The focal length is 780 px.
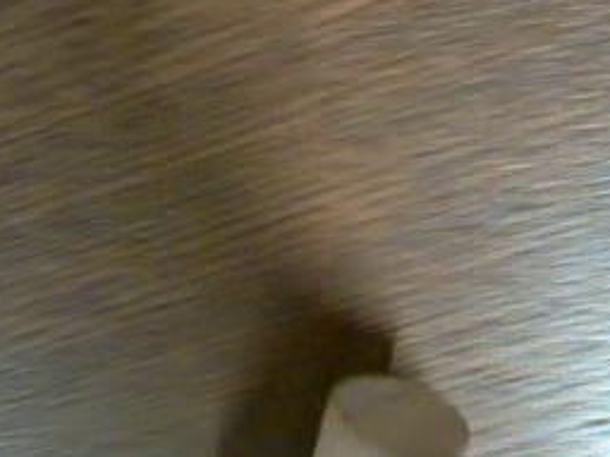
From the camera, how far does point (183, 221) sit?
88 mm

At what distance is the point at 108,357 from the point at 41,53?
3.6 centimetres

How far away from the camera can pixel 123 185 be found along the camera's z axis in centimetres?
8.7

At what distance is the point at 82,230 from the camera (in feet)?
0.292

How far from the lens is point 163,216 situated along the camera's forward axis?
3.48 inches

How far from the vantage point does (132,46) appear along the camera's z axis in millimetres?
83

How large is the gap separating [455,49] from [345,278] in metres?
0.028

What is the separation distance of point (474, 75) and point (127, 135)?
0.126 feet

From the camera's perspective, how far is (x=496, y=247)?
8.9 centimetres

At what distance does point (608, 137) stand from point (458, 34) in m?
0.020

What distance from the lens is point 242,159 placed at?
86 mm

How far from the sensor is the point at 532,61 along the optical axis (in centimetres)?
8.3

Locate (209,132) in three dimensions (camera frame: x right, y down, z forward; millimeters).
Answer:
(-10, -11, 86)

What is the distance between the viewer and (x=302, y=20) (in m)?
0.082

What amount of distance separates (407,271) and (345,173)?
14 millimetres

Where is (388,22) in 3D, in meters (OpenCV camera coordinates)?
(0.009, -0.022, 0.082)

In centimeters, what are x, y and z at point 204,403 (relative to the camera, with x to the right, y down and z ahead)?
(-1.2, 2.1, 9.4)
